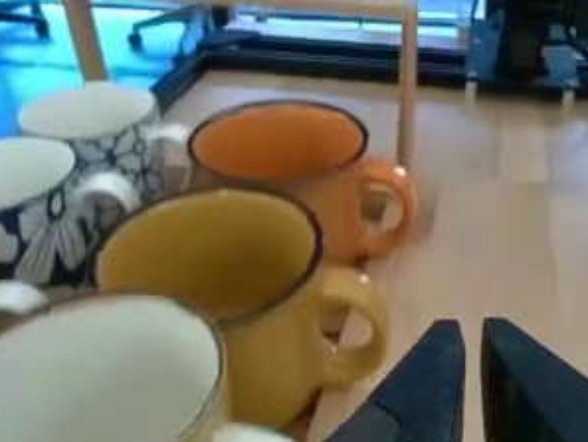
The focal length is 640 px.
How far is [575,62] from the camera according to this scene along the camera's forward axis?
2.335ft

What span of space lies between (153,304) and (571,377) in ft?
0.67

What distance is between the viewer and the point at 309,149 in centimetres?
44.9

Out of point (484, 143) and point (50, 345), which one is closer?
point (50, 345)

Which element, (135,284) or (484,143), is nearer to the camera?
(135,284)

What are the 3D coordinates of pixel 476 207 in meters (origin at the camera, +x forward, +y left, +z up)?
(0.521, -0.153, 0.012)

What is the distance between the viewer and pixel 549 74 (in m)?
0.69

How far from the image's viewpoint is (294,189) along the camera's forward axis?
14.66 inches

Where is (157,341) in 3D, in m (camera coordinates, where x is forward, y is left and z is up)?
(0.254, 0.050, -0.046)

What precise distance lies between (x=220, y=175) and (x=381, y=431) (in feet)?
1.07

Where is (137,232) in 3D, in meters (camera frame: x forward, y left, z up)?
(0.350, 0.078, -0.006)

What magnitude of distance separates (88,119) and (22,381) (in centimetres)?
22.3

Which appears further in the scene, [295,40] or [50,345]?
[295,40]

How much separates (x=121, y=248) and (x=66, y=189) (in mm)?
51

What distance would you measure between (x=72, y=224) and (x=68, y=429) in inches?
5.98

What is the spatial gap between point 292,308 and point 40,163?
17.9 centimetres

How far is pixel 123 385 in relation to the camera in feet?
0.82

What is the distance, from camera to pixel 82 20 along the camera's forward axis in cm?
50.5

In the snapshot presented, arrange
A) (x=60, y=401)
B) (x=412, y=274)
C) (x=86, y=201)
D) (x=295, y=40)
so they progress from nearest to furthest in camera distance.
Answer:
(x=60, y=401)
(x=86, y=201)
(x=412, y=274)
(x=295, y=40)

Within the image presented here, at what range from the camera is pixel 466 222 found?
1.651 feet

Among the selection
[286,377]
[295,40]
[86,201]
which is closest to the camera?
[286,377]

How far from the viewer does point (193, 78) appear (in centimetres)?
75.6

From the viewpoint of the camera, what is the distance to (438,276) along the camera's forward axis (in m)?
0.45
